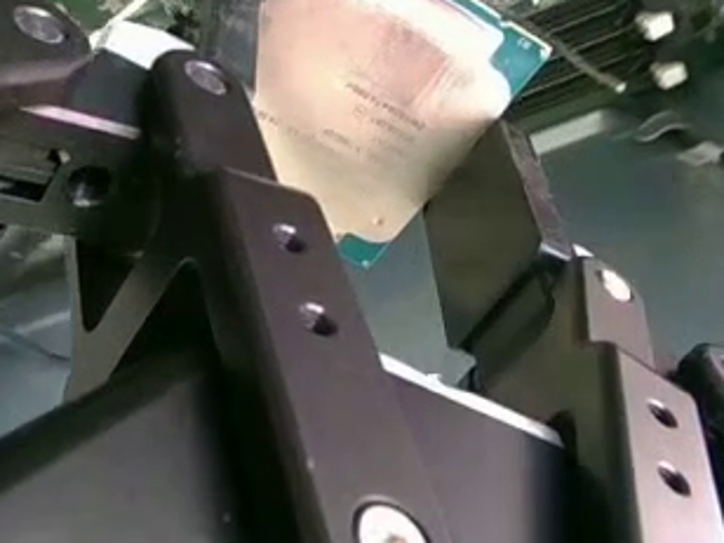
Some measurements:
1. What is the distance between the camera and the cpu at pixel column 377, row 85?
14.5 centimeters.
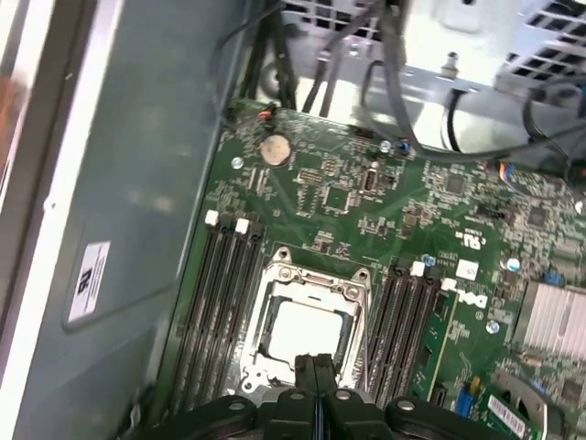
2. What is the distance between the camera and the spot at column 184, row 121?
19.2 centimeters.
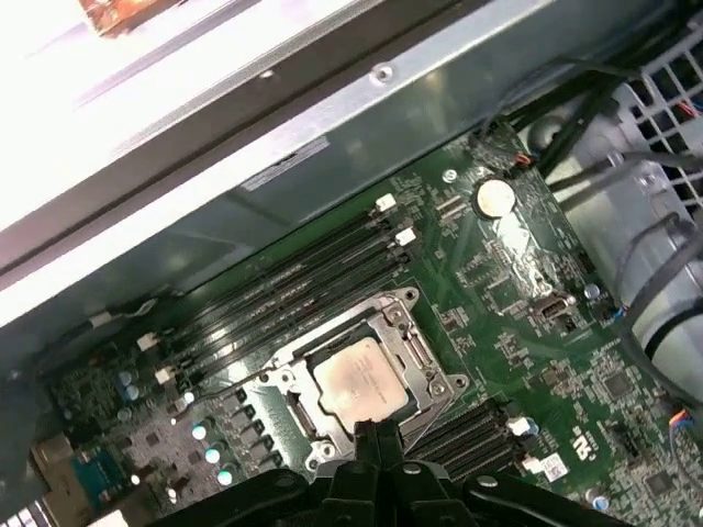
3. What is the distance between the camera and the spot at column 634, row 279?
25.1 centimeters.
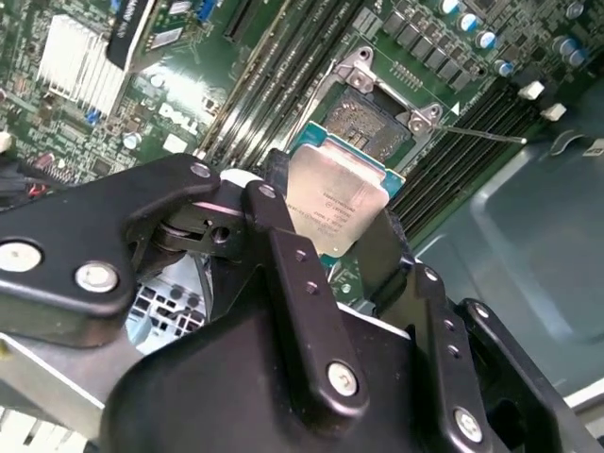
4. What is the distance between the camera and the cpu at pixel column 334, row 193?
14.7 centimeters.
